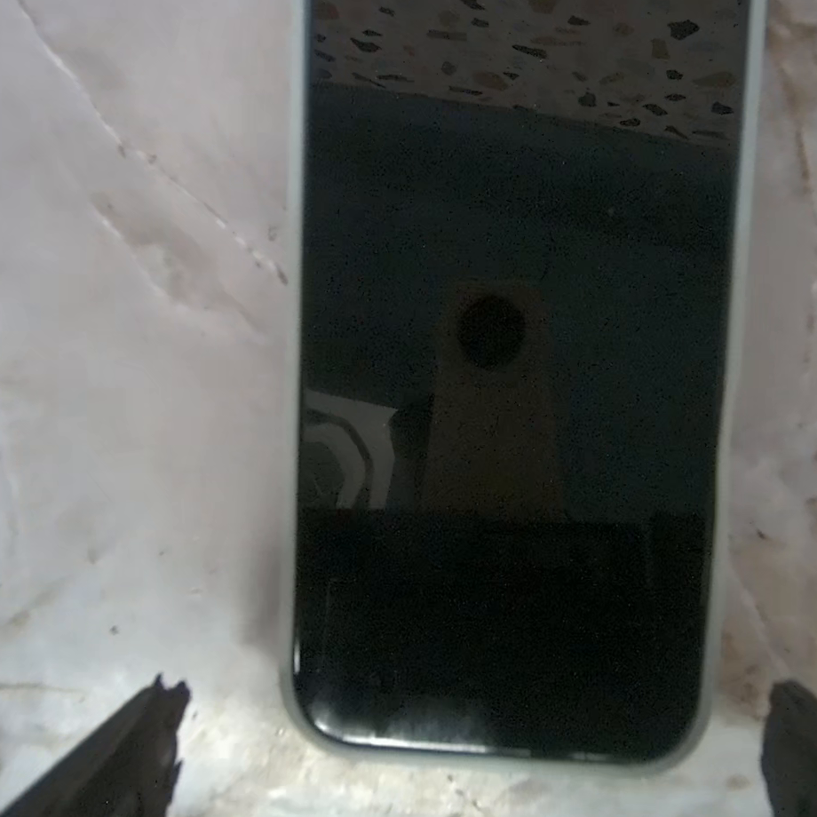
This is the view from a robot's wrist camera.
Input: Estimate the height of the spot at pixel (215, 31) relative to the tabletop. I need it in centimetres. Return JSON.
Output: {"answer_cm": 0.0}
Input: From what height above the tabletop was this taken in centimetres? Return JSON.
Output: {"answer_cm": 10.9}
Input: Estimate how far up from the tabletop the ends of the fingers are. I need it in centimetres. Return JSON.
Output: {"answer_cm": 1.7}
